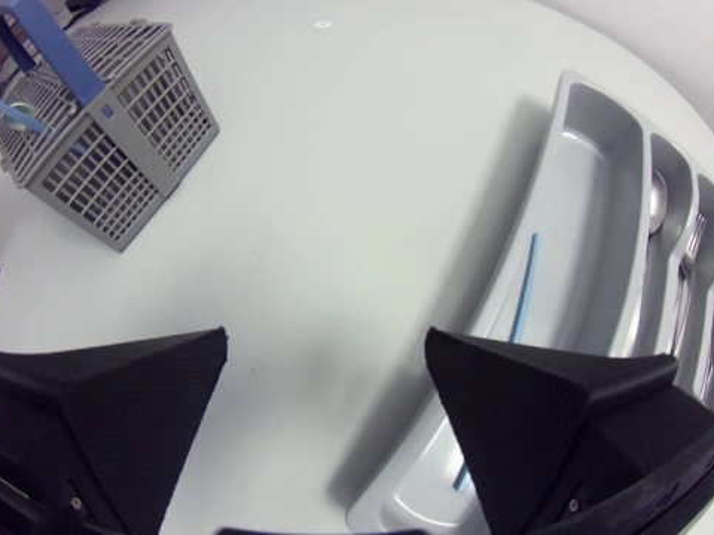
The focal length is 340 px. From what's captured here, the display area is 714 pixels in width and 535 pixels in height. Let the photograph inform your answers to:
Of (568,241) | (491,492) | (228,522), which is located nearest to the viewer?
(491,492)

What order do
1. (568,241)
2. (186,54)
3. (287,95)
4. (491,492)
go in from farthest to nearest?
(186,54) → (287,95) → (568,241) → (491,492)

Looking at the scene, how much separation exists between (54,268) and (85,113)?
19.3 centimetres

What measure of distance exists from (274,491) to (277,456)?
0.080ft

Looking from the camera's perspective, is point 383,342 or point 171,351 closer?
point 171,351

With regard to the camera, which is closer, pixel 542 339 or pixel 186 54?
pixel 542 339

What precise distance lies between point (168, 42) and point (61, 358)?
8.72 inches

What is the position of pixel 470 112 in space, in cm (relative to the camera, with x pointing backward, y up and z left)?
(-26.4, 13.5, -10.3)

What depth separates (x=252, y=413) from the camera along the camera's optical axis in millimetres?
191

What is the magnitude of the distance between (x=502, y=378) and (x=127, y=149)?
240mm

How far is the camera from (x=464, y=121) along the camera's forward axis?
26.0cm

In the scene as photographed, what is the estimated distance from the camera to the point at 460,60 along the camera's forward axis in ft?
0.952

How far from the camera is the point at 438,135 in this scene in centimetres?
25.5

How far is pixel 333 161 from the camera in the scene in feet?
0.821

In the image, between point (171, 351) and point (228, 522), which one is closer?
point (171, 351)

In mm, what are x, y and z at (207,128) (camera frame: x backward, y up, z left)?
(-252, 119, 127)

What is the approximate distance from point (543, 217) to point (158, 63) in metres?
0.296

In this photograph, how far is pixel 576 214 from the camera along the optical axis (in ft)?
0.736

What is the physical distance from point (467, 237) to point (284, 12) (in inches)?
14.67

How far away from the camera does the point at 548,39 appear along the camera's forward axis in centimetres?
31.0

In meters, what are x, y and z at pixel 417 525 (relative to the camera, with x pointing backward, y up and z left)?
(-0.157, -0.155, -0.039)

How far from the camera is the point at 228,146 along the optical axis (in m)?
0.263

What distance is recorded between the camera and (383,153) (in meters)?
0.250
